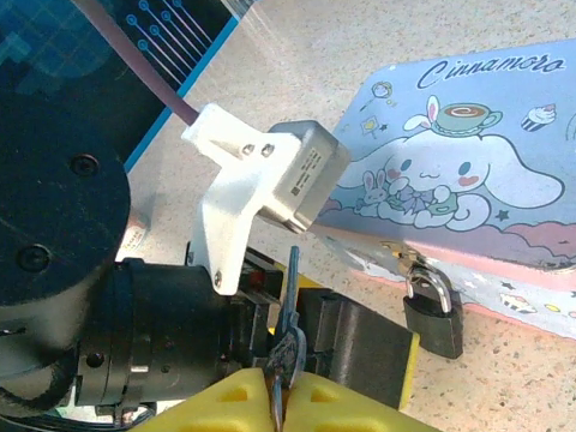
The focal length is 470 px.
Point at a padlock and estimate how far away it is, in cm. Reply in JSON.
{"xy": [433, 318], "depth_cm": 24.2}
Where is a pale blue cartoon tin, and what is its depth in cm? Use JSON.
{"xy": [505, 162], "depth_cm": 21.4}
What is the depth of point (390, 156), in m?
0.27
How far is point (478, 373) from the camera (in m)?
0.24
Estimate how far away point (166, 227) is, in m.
0.56
